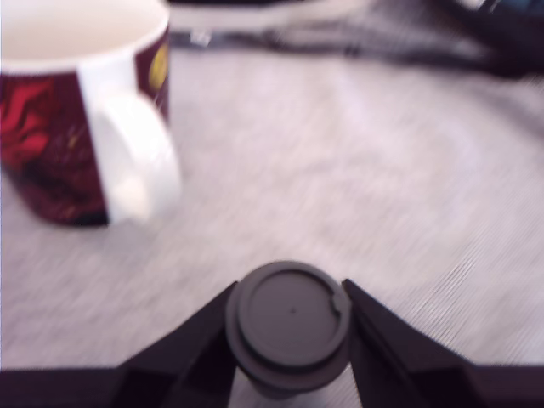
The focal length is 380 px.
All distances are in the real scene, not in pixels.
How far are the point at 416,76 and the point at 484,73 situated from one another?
5.6 cm

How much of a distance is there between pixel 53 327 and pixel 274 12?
0.821 feet

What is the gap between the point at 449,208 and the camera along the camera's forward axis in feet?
0.68

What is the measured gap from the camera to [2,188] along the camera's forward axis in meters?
0.19

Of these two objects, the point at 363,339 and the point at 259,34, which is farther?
the point at 259,34

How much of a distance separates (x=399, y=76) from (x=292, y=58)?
8.3 centimetres

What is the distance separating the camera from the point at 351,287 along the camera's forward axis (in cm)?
12.2

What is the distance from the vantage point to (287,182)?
0.689ft

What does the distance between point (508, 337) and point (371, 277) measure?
2.28 inches

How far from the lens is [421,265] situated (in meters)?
0.18

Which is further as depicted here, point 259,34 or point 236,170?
point 259,34

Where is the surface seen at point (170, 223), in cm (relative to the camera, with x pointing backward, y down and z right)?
(-18.4, 1.0, -5.0)

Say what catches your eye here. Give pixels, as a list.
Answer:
- red coffee cup (81, 110)

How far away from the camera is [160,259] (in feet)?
0.56

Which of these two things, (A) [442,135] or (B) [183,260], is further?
(A) [442,135]

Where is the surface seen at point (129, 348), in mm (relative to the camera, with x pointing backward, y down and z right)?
(-142, 54, -53)

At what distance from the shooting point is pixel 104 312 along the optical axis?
0.15 meters

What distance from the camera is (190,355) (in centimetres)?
8.5
